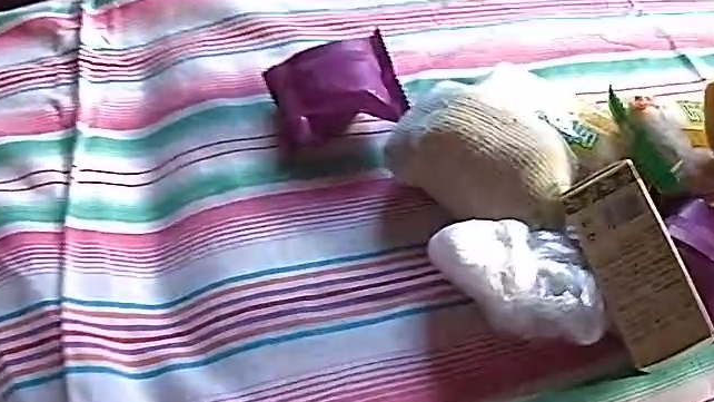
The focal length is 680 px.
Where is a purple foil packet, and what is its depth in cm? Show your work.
Pixel: (341, 79)
Edge pixels: (280, 108), (394, 70)
Span in the image = √((394 - 280)² + (108 - 70)²) = 120 px
True span ≈ 5.5 cm
Depth = focal length · true span / span in the image = 680 · 5.5 / 120 = 31.2 cm
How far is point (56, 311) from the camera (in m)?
0.23
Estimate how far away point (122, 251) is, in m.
0.27
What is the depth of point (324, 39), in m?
0.36
